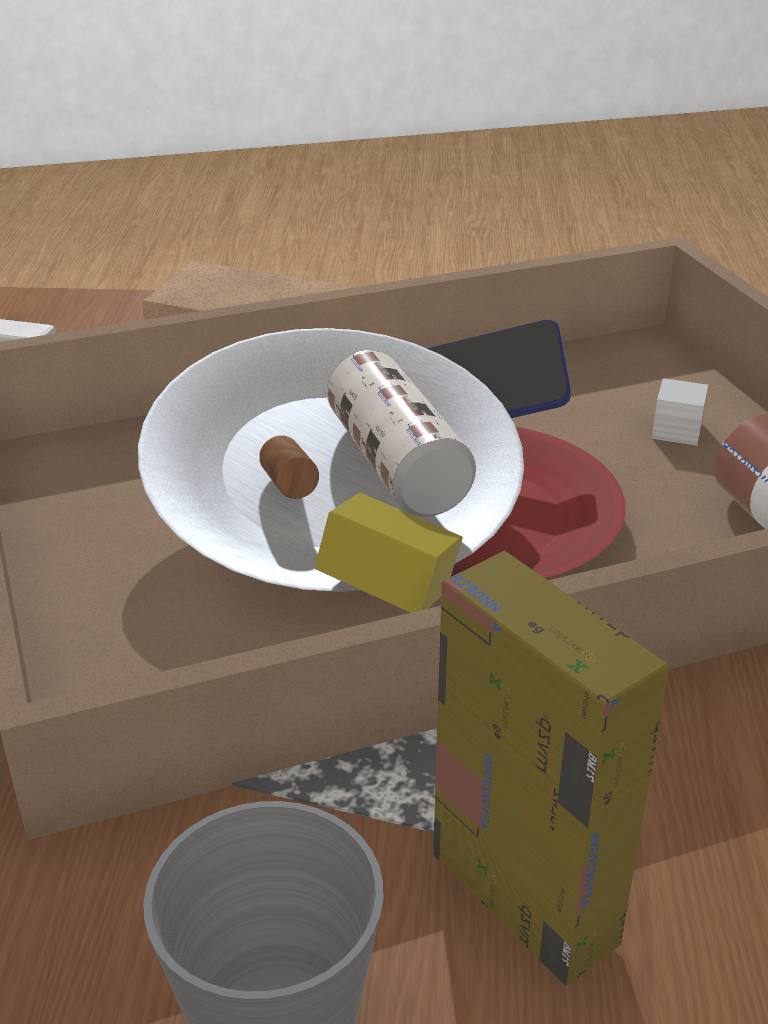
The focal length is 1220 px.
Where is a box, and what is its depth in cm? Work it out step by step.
Position in the image: (387, 552)
Endpoints: (368, 593), (403, 512)
Span in pixels = √((403 - 368)² + (593 - 512)²) = 88 px
Actual span ≈ 5.1 cm
Distance from the camera = focal length × actual span / span in pixels = 1220 × 5.1 / 88 = 70.7 cm
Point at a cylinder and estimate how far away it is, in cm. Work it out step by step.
Position in the image: (289, 467)
Endpoints: (271, 479), (306, 454)
Span in pixels = √((306 - 271)² + (479 - 454)²) = 43 px
Actual span ≈ 2.7 cm
Distance from the camera = focal length × actual span / span in pixels = 1220 × 2.7 / 43 = 76.6 cm
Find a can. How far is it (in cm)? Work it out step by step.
Position in the image: (401, 434)
Endpoints: (367, 459), (431, 406)
Span in pixels = √((431 - 367)² + (459 - 406)²) = 83 px
Actual span ≈ 5.1 cm
Distance from the camera = focal length × actual span / span in pixels = 1220 × 5.1 / 83 = 75.0 cm
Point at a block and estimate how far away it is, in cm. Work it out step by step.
Position in the image: (679, 411)
Endpoints: (675, 441), (684, 381)
Span in pixels = √((684 - 675)² + (441 - 381)²) = 61 px
Actual span ≈ 4.5 cm
Distance from the camera = focal length × actual span / span in pixels = 1220 × 4.5 / 61 = 90.0 cm
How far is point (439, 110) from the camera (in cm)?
408.3
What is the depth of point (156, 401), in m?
0.808
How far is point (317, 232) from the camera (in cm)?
340.8
